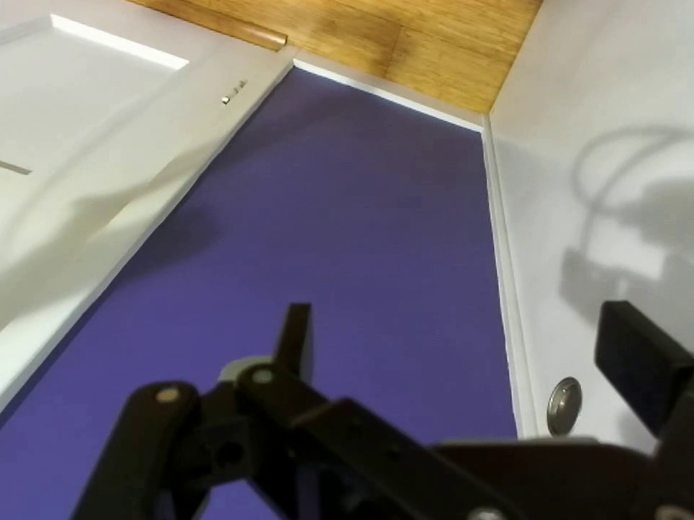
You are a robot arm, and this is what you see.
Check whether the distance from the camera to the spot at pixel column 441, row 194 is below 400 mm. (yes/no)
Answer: No.
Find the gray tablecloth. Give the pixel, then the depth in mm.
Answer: Not visible.
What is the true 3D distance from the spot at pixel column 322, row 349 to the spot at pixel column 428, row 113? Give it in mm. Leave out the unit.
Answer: 803
